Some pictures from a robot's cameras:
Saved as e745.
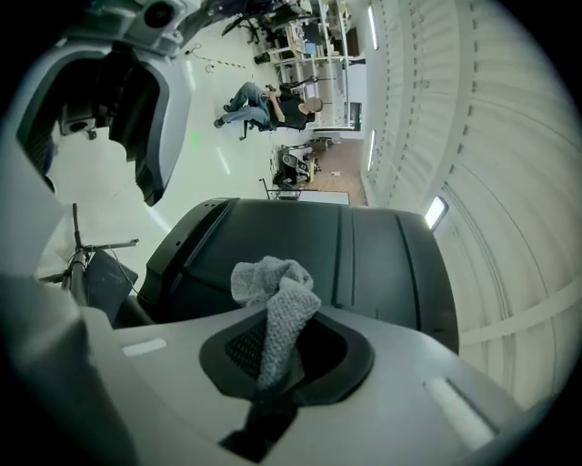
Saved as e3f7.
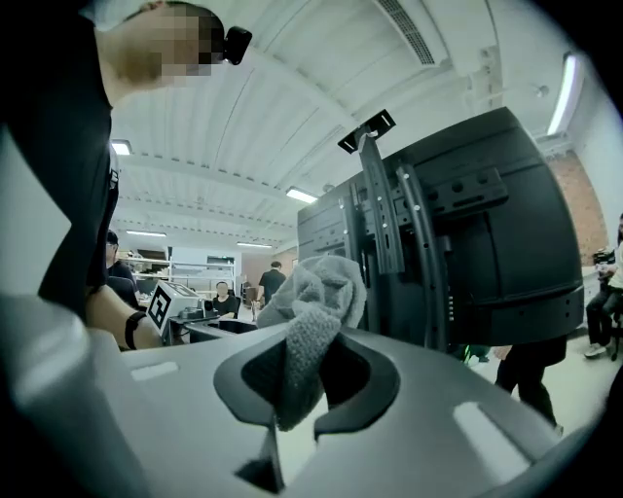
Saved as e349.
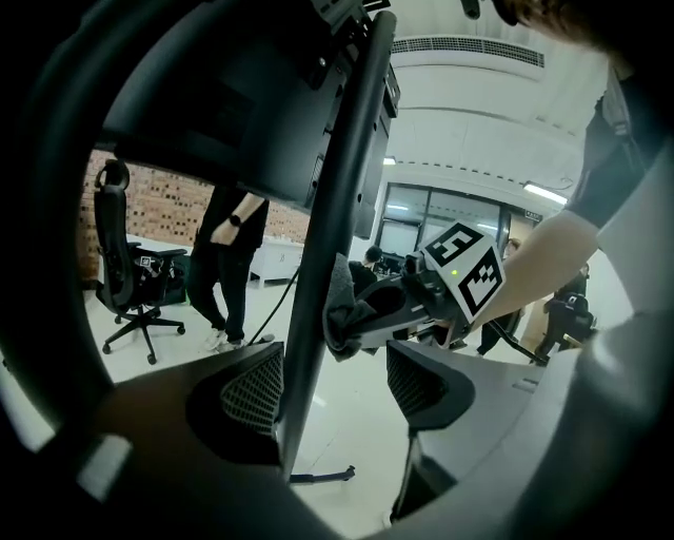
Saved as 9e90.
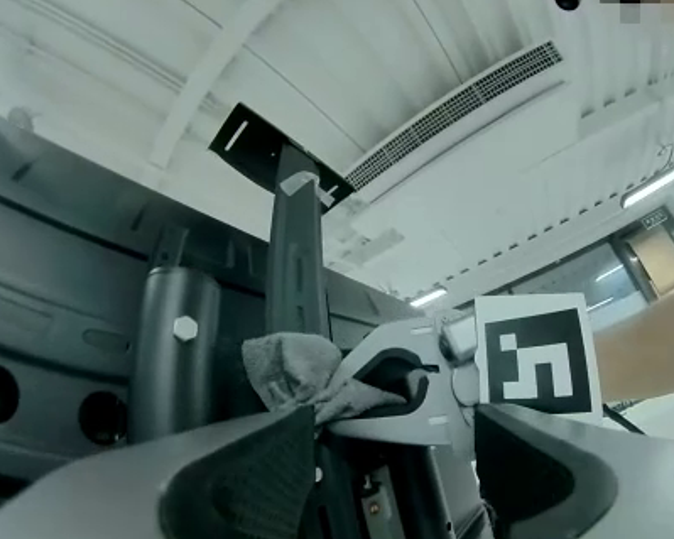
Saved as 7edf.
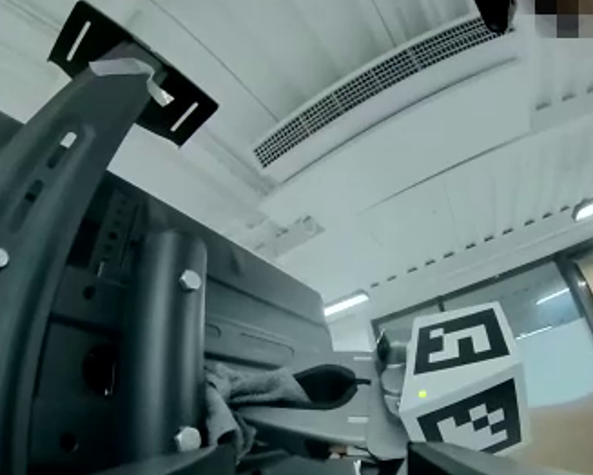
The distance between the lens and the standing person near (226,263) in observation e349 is 0.80 meters.
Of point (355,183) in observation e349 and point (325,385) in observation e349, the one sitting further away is point (325,385) in observation e349.
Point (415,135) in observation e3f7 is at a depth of 1.39 meters.
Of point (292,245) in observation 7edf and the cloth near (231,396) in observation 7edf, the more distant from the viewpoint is point (292,245) in observation 7edf.
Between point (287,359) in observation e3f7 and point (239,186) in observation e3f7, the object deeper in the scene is point (239,186) in observation e3f7.
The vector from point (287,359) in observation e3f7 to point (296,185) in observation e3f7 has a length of 2.73 meters.
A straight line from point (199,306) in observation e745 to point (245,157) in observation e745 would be 2.40 meters long.
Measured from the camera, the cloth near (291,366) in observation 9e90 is 0.19 meters away.
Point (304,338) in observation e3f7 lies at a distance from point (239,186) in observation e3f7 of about 2.57 meters.
